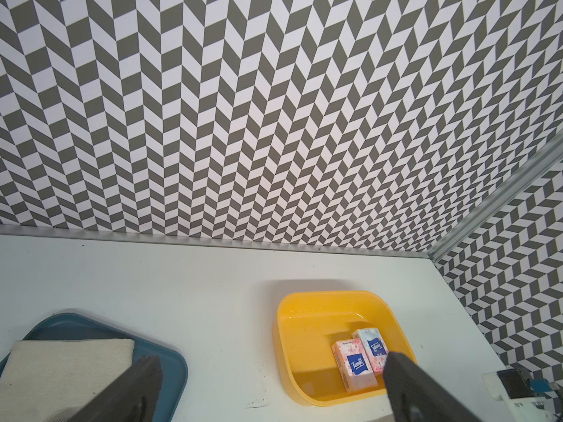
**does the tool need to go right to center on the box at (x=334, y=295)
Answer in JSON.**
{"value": true}

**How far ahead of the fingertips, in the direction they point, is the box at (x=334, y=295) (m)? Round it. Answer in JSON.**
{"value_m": 0.28}

